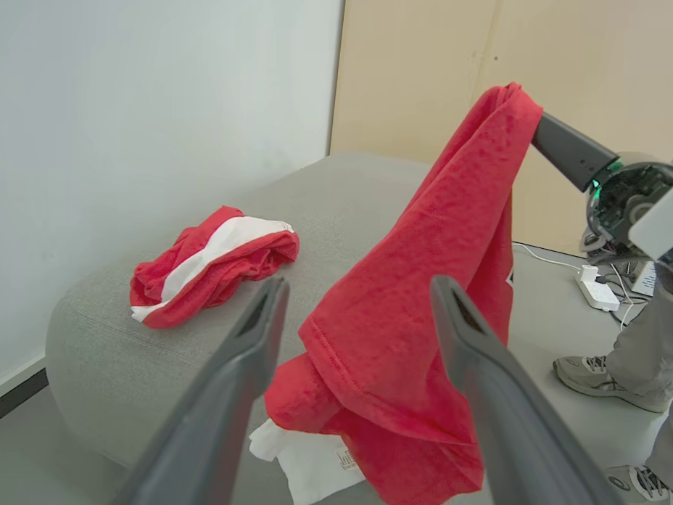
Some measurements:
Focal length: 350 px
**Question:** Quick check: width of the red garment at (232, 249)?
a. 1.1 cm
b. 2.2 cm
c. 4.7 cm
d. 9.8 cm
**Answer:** d

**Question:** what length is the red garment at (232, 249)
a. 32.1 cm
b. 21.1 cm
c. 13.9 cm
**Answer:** b

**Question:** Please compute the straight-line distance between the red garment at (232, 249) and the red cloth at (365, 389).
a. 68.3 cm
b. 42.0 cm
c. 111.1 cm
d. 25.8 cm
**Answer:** d

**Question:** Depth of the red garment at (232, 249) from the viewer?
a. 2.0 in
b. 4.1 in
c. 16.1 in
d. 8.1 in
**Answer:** c

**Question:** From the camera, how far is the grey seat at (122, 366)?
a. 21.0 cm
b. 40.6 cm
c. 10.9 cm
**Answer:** b

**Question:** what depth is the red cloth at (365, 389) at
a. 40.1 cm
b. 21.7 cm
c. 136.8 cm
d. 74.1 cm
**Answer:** b

